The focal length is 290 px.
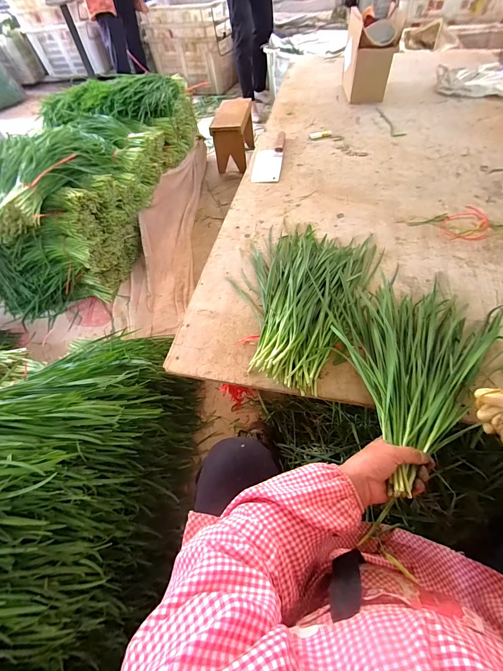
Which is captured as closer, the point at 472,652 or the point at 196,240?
the point at 472,652

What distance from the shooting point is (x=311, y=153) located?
962mm

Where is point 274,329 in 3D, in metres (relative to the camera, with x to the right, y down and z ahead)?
(0.044, -0.012, 0.556)

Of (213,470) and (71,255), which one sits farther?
(71,255)

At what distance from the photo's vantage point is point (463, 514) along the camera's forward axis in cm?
59.5

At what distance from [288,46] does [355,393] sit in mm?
2074

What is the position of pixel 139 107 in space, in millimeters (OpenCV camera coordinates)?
(-481, -980, 1246)

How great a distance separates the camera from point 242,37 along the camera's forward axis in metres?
1.754

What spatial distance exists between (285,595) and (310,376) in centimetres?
29.9

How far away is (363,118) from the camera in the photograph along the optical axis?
1.074 m

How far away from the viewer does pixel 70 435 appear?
54.5cm

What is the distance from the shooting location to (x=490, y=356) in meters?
0.511

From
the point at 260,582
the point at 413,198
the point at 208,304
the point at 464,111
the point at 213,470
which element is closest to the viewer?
the point at 260,582

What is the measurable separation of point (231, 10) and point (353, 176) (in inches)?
65.79

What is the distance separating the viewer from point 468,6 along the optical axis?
168.9 centimetres

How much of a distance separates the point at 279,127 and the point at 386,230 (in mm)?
685

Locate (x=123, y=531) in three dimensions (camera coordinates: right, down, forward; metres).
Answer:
(-0.247, 0.379, 0.560)

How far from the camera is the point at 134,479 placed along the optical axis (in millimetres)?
616

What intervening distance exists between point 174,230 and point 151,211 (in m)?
0.128

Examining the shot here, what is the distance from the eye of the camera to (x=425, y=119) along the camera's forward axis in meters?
1.019

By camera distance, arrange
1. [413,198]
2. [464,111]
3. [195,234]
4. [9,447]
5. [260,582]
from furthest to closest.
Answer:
[195,234], [464,111], [413,198], [9,447], [260,582]

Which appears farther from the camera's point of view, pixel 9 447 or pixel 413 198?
pixel 413 198

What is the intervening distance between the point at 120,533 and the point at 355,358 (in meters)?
0.552
